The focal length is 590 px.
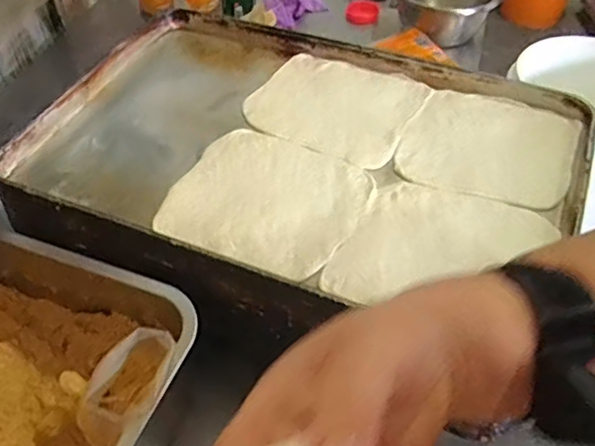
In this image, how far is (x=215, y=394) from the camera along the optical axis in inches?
25.50

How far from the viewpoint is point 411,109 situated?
733 millimetres

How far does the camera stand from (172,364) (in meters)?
0.482

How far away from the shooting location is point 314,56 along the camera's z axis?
817 mm

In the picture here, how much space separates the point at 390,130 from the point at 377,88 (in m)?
0.097

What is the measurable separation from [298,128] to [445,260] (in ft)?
0.789

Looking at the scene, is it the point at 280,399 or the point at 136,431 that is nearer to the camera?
the point at 280,399

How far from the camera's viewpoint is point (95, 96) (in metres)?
0.755

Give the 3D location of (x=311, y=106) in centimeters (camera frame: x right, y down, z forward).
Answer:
(1.7, -14.4, 73.2)

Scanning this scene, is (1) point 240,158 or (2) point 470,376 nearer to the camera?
(2) point 470,376

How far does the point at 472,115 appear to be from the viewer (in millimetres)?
732

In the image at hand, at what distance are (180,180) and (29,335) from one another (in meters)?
0.230

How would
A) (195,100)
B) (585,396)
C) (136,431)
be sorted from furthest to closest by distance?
(195,100)
(136,431)
(585,396)

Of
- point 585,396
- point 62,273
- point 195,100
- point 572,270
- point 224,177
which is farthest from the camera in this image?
point 195,100

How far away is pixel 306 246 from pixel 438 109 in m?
0.276

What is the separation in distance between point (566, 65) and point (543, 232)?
90.2cm

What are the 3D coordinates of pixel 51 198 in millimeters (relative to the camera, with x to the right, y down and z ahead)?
(-253, -25, 593)

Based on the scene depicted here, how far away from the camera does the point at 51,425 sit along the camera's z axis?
0.556 m

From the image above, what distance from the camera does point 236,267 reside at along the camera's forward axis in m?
0.535

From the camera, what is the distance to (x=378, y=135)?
70.0 cm

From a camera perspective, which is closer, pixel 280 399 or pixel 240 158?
pixel 280 399

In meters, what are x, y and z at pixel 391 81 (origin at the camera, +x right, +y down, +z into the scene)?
(0.123, -0.185, 0.781)

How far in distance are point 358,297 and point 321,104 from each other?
291 mm
